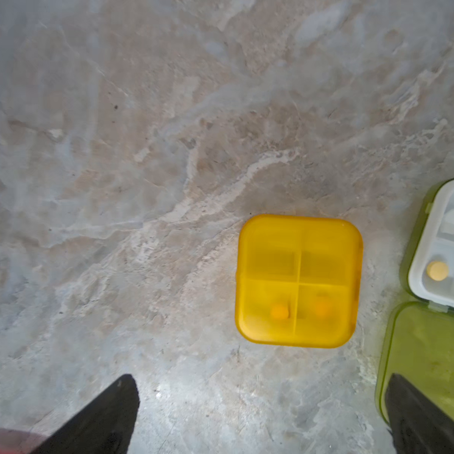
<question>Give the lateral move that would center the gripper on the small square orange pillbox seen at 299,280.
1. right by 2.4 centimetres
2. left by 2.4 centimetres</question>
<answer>1</answer>
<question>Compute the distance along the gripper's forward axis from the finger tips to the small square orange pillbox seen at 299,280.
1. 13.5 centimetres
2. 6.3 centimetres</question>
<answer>2</answer>
